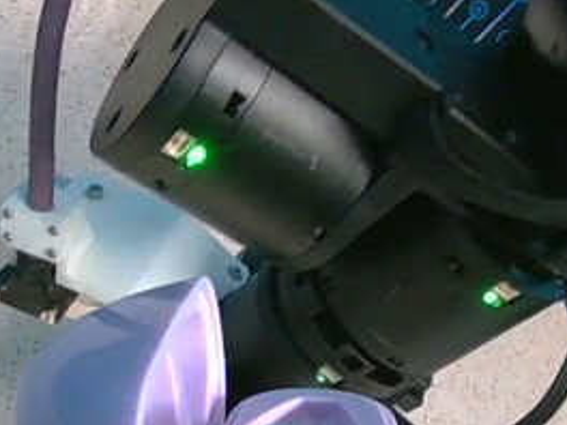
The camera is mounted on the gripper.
Q1. checking depth order, the spot at pixel [110, 286] or the spot at pixel [288, 52] nearer the camera?
A1. spot at pixel [288, 52]

Q2. Figure out the depth difference between the spot at pixel [510, 342] and the closer spot at pixel [535, 134]
Give it in inches. Digits only.
A2. 15.7

Q3. How far away from the viewer does the spot at pixel [366, 254] sit in inches? Digits only.
A3. 8.8

